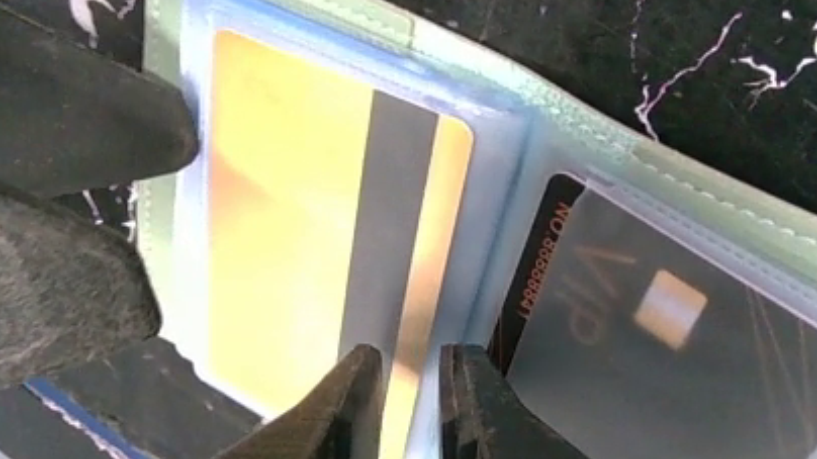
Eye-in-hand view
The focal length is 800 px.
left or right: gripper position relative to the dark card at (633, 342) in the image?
Left

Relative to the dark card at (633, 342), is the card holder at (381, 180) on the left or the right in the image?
Left

